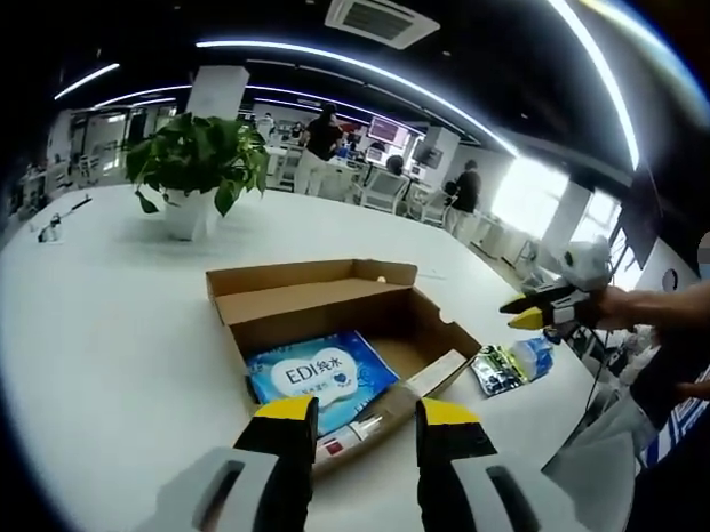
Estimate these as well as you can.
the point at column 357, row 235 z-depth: 0.78 m
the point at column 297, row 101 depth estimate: 5.03 m
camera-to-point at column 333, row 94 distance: 4.78 m
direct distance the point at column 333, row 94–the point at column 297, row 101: 0.96 m
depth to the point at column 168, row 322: 0.27 m
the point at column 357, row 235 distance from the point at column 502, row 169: 5.02 m
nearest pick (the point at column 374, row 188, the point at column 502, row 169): the point at column 374, row 188
